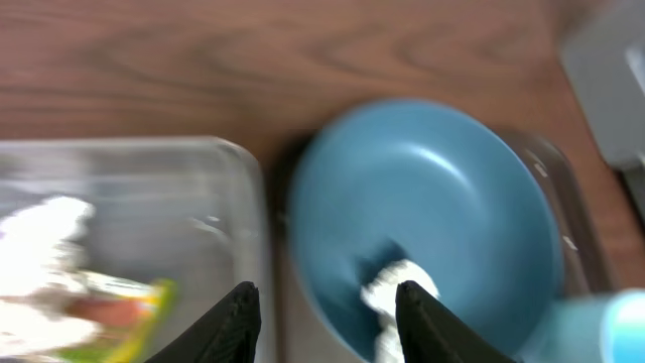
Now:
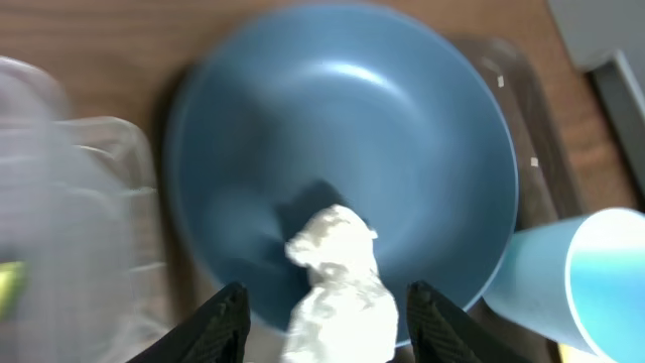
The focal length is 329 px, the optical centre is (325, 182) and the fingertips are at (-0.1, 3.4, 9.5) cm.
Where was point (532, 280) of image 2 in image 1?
[574, 350]
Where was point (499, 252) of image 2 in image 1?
[539, 313]
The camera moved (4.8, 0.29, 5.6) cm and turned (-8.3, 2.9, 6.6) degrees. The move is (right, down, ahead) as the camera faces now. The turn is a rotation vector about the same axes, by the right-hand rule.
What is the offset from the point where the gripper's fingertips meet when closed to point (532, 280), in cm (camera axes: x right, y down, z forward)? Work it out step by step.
Match in image 1: (574, 350)
Lens distortion: small
With the camera's turn undone = (574, 350) rotated by (8.3, -2.9, -6.6) degrees = (550, 264)
Shift in x = 550 − 532 = 18 px
Pixels from centre = 550 − 325 = 225 px
Depth = (focal length × move right − pixels from centre × move ahead) / shift = (329 × 4.8 − 225 × 5.6) / 18 = (1579.2 − 1260) / 18 = 319.2 / 18 = 17.7 cm
Right of the camera ≈ 11.3 cm
Down from the camera ≈ 5.4 cm
Offset = (right, down, depth) − fingertips = (11.3, 5.4, 17.7) − (-0.1, 3.4, 9.5) = (11.4, 2.0, 8.2) cm
Is that point where the fingertips would close? no
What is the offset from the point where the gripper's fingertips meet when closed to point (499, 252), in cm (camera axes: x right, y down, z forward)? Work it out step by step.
Match in image 1: (539, 313)
Lens distortion: small, but the point shifts too little to triangulate reliably
Estimated depth ≈ 18.8 cm
Right of the camera ≈ 10.1 cm
Down from the camera ≈ 4.1 cm
Offset = (right, down, depth) − fingertips = (10.1, 4.1, 18.8) − (-0.1, 3.4, 9.5) = (10.2, 0.7, 9.3) cm
Is that point where the fingertips would close? no
